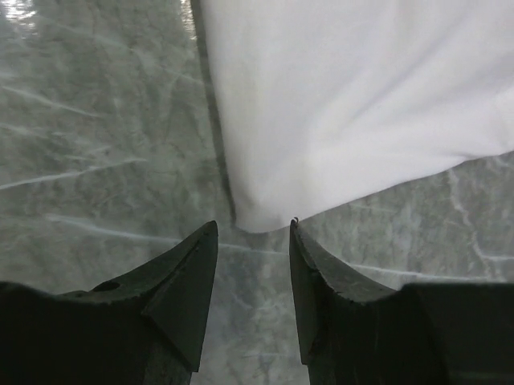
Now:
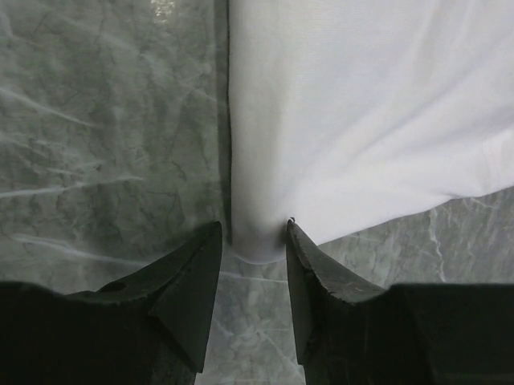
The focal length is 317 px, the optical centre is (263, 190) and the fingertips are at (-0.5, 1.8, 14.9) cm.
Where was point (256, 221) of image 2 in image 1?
[255, 193]
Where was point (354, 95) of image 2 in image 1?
[335, 62]
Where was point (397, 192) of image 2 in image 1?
[402, 156]
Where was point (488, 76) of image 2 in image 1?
[483, 24]
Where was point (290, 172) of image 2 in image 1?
[281, 143]
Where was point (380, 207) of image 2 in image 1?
[385, 173]
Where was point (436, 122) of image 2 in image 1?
[432, 80]
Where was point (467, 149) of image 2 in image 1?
[476, 106]
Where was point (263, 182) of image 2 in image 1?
[255, 154]
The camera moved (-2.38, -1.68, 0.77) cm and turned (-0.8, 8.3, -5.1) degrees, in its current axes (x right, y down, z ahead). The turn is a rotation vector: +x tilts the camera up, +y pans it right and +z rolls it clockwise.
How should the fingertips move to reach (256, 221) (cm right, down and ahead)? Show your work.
Same point in image 1: (255, 193)
Lens distortion: small
Corrected for the turn = (255, 193) rotated by (0.8, -8.3, 5.1) degrees = (209, 186)
Disparity in x = 209 - 256 = -47 px
Pixels from centre = 209 - 263 = -54 px
Depth = (focal length × move right - pixels from centre × move ahead) / disparity = (317 × (-2.38) - (-54) × 0.77) / (-47) = (-754.46 - (-41.58)) / (-47) = -712.88 / (-47) = 15.2 cm
Right of the camera = (x - centre x) × depth / focal length = (256 - 263) × 15.2 / 317 = -0.3 cm
Down from the camera = (y - centre y) × depth / focal length = (221 - 190) × 15.2 / 317 = 1.5 cm
Offset = (right, down, depth) - fingertips = (-0.3, 1.5, 15.2) - (-0.5, 1.8, 14.9) = (0.2, -0.3, 0.3) cm
Between the fingers? yes
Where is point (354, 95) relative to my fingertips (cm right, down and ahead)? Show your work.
Same point in image 1: (335, 62)
Lens distortion: small
Corrected for the turn = (335, 62) rotated by (0.8, -8.3, 5.1) degrees = (299, 65)
Disparity in x = 299 - 354 = -55 px
Pixels from centre = 299 - 263 = 36 px
Depth = (focal length × move right - pixels from centre × move ahead) / disparity = (317 × (-2.38) - 36 × 0.77) / (-55) = (-754.46 - 27.72) / (-55) = -782.18 / (-55) = 14.2 cm
Right of the camera = (x - centre x) × depth / focal length = (354 - 263) × 14.2 / 317 = 4.1 cm
Down from the camera = (y - centre y) × depth / focal length = (95 - 190) × 14.2 / 317 = -4.3 cm
Offset = (right, down, depth) - fingertips = (4.1, -4.3, 14.2) - (-0.5, 1.8, 14.9) = (4.6, -6.1, -0.7) cm
Between the fingers? no
